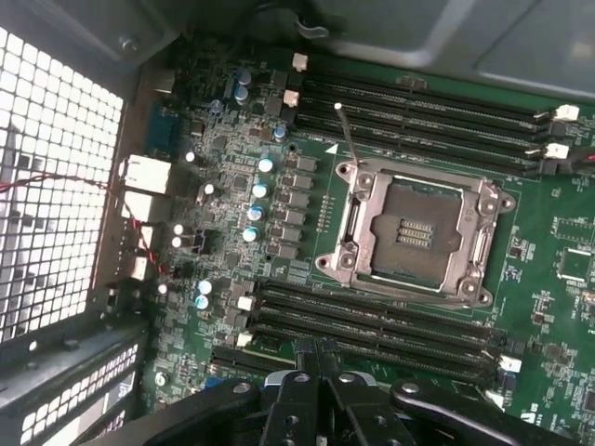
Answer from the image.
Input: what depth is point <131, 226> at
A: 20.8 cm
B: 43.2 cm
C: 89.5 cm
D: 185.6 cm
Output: A
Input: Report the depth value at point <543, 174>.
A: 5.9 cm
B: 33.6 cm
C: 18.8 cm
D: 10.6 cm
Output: C
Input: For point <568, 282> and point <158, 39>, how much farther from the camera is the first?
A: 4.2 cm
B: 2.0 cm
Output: A
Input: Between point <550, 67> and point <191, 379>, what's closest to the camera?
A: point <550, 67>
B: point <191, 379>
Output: A
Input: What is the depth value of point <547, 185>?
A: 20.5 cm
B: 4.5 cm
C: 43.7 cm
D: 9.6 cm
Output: A
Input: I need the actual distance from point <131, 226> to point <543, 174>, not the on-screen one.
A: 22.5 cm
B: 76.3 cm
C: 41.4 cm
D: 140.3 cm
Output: A
